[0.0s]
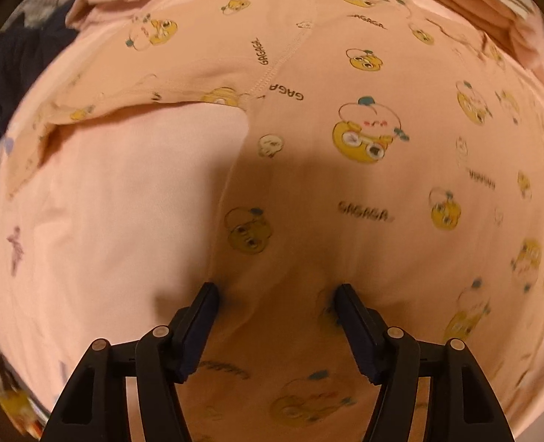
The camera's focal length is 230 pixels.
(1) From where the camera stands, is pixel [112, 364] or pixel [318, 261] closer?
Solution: Pixel [112, 364].
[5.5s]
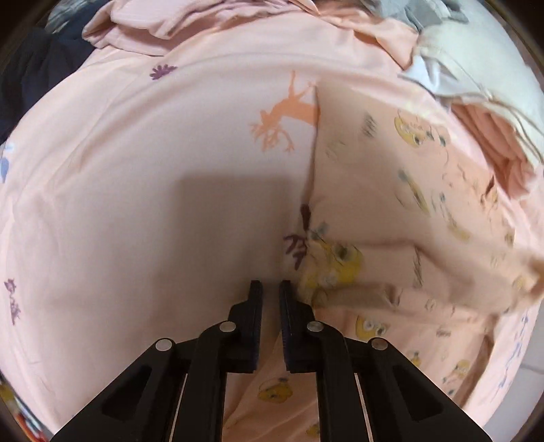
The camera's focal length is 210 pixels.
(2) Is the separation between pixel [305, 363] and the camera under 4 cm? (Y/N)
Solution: N.
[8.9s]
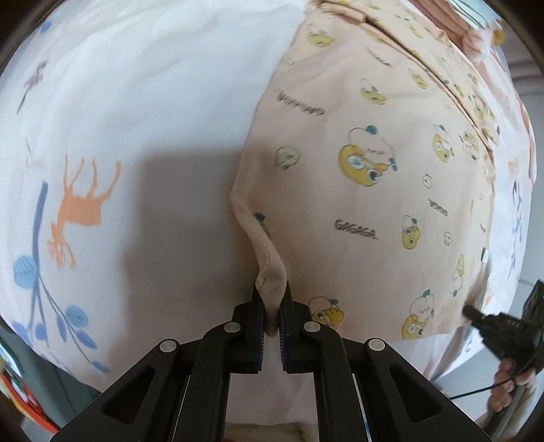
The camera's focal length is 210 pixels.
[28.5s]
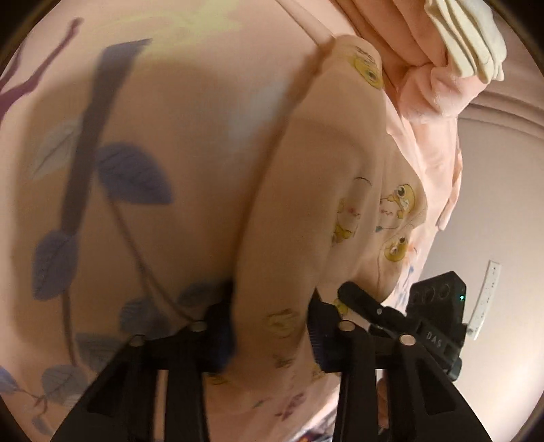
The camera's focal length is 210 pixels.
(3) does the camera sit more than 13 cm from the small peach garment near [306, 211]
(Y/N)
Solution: N.
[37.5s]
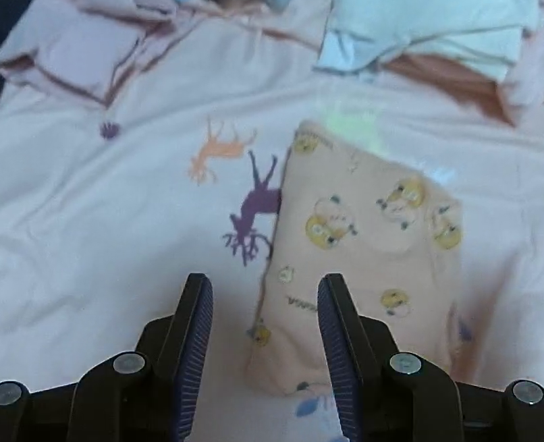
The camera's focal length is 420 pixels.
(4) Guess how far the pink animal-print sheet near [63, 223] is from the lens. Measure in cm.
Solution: 39.0 cm.
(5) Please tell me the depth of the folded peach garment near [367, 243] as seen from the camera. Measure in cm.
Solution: 38.6 cm.
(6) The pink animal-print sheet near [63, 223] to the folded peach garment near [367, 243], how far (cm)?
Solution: 30.4 cm.
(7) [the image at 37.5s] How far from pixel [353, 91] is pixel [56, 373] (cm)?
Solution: 45.2 cm.
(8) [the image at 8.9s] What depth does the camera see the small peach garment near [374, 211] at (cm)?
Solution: 14.3 cm.
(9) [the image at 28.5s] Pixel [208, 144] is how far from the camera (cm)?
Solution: 9.3 cm.
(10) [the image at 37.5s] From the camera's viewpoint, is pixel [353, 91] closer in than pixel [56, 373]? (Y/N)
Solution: N.
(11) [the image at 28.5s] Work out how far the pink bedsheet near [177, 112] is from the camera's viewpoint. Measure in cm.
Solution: 7.8 cm.
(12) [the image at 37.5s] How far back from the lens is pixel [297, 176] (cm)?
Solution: 40.0 cm.
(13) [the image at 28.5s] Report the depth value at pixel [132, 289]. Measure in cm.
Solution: 8.4 cm.
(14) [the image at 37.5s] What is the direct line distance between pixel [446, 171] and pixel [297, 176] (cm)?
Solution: 19.0 cm.
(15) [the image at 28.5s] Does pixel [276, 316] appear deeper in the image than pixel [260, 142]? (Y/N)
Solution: N.
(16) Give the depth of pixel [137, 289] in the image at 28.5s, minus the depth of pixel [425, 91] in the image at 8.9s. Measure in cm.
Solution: -8.9 cm.
